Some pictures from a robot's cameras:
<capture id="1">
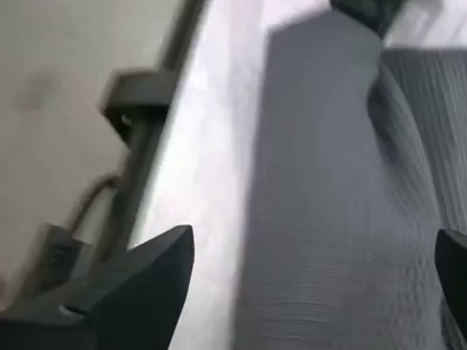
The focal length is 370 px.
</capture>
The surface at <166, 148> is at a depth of 0.19 m.
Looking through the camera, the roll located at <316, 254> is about 0.16 m away.
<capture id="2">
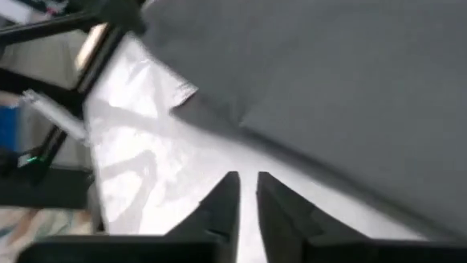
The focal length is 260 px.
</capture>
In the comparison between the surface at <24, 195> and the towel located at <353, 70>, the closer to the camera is the towel located at <353, 70>.
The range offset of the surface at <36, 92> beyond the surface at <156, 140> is 0.13 m.
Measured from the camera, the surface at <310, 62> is 0.24 m away.
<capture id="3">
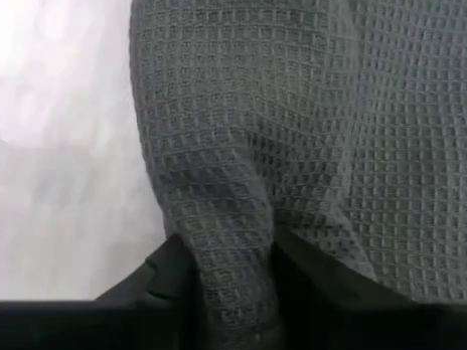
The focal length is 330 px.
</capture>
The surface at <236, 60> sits 0.10 m from the camera.
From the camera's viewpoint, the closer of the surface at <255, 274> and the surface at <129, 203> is the surface at <255, 274>.
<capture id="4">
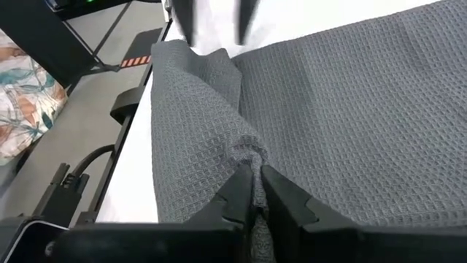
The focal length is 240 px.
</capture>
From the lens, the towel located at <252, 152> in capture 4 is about 0.11 m away.
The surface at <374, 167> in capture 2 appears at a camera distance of 0.18 m.
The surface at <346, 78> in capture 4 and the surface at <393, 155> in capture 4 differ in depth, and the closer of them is the surface at <393, 155> in capture 4.
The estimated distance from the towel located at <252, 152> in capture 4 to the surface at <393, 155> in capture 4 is 0.09 m.
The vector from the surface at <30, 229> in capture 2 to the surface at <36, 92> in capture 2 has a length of 1.86 m.
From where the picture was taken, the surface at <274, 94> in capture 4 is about 0.19 m away.
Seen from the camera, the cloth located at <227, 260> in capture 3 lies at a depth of 0.08 m.
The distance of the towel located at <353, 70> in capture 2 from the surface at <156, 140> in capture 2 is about 0.26 m.
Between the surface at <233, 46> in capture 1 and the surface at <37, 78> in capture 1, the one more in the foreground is the surface at <233, 46> in capture 1.
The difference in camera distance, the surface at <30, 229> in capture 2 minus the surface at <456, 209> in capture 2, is 1.64 m.
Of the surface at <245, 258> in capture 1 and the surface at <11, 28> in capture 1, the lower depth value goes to the surface at <245, 258> in capture 1.
